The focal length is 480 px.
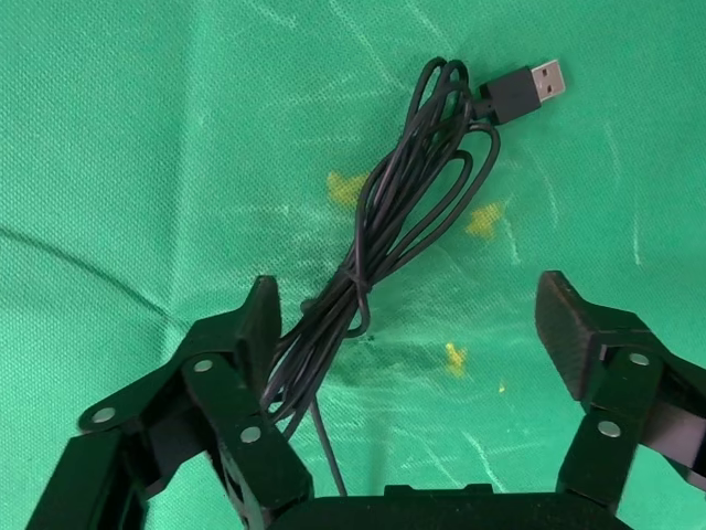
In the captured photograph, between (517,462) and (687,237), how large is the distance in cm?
12.3

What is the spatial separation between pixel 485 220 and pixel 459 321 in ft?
0.137

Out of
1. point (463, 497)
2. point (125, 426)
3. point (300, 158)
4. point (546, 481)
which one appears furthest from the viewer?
point (546, 481)

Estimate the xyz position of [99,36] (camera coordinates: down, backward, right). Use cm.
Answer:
(-7.0, -15.1, -7.7)

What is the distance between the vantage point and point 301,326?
177 millimetres

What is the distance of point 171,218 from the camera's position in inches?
6.59

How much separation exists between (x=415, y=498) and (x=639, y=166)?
0.172 m

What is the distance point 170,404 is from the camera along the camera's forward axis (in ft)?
0.340

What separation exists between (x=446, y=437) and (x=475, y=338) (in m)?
0.047

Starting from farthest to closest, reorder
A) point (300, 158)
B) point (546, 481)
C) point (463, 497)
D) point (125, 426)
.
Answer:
point (546, 481), point (300, 158), point (125, 426), point (463, 497)

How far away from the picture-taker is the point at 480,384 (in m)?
0.201

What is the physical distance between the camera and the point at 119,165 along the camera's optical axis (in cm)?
16.1

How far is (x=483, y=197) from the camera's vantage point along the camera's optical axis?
0.589ft

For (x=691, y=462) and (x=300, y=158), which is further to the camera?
(x=300, y=158)

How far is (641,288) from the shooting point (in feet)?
0.654

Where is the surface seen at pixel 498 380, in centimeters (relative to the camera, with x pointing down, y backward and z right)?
(4.9, -20.1, 6.2)

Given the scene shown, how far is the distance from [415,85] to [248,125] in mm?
59

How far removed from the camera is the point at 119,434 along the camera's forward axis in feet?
0.297

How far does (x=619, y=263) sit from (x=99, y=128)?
0.657ft

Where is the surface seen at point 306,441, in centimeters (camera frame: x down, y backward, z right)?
(7.2, -19.7, -1.9)

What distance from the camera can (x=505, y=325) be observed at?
19.5 cm

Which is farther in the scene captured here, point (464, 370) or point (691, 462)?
point (464, 370)
